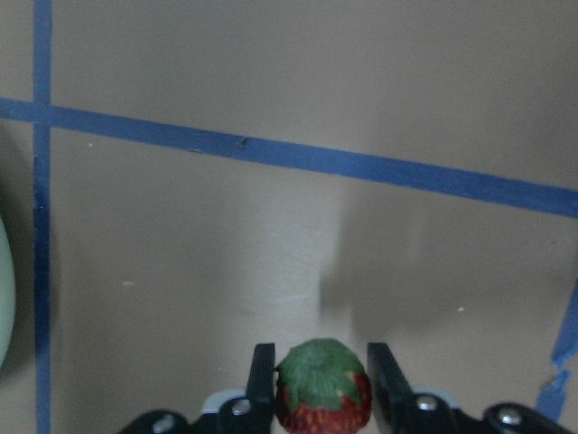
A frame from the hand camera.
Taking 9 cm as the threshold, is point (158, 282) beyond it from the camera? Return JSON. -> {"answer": true}
